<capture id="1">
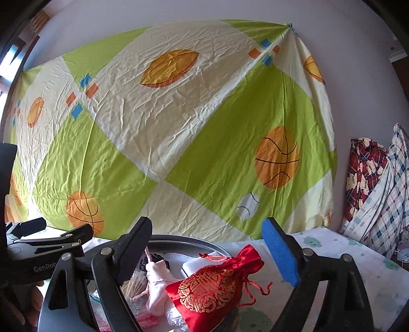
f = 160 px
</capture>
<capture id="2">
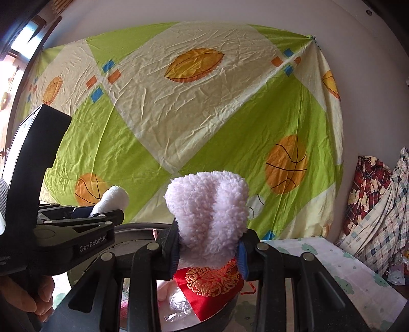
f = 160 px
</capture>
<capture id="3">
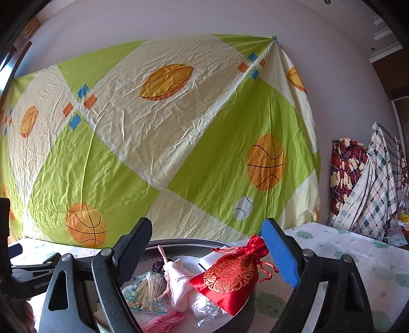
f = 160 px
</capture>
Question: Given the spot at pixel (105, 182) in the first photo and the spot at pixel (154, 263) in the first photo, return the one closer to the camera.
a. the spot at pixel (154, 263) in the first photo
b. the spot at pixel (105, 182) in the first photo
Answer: a.

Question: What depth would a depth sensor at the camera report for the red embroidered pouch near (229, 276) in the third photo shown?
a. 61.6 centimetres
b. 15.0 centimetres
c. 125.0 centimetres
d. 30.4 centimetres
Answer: b.

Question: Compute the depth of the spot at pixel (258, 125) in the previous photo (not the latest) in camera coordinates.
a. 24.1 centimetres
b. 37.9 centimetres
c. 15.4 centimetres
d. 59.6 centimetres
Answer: b.

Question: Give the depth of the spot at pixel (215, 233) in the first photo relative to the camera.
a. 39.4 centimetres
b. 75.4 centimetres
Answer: a.

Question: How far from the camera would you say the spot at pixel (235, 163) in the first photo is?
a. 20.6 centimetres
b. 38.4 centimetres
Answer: b.

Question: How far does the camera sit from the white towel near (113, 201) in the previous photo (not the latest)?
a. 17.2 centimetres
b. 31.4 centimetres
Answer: a.

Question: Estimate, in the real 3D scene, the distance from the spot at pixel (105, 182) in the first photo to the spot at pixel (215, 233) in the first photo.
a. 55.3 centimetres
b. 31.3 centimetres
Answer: b.

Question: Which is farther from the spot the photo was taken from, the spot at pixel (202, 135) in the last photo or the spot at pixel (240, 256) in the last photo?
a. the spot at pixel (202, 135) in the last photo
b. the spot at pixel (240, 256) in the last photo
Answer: a.

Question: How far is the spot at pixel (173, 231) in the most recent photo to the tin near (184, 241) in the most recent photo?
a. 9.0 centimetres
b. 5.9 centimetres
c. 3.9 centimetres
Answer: a.

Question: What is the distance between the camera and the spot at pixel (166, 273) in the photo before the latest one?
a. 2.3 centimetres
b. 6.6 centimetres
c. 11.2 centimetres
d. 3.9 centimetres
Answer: b.

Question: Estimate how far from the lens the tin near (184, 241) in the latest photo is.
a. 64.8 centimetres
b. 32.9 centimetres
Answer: b.

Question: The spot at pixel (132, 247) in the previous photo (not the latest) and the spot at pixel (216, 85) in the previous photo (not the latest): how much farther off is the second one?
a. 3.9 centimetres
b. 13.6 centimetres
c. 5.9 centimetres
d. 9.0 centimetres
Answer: c.

